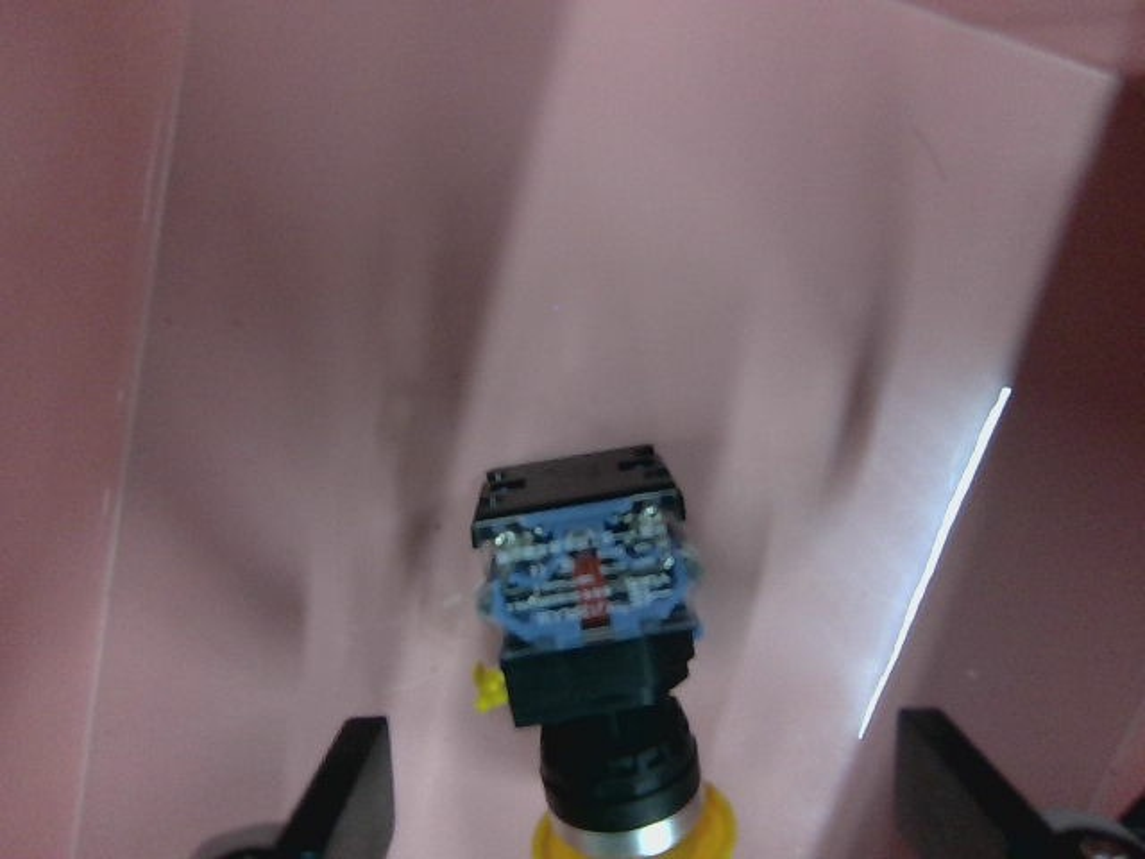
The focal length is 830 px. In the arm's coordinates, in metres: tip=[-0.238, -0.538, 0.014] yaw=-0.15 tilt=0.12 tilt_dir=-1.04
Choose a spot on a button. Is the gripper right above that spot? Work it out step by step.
Button: at (584, 591)
Where the gripper would land: (637, 731)
Error right in the picture ~ -0.011 m
Error up in the picture ~ 0.038 m
Picture right, in the arm's axes = (cos(yaw), sin(yaw)) = (cos(-0.15), sin(-0.15)) = (0.989, -0.149)
Picture up, in the arm's axes = (-sin(yaw), cos(yaw)) = (0.149, 0.989)
Move = error right * picture right + error up * picture up = -0.011 * (0.989, -0.149) + 0.038 * (0.149, 0.989) = (-0.005, 0.039) m
New position = tip + move = (-0.238, -0.538) + (-0.005, 0.039) = (-0.243, -0.499) m
Length of the move = sqrt((-0.005)**2 + 0.039**2) = 0.039 m
Lined up (within 0.02 m)? 0.039 >= 0.02, so no
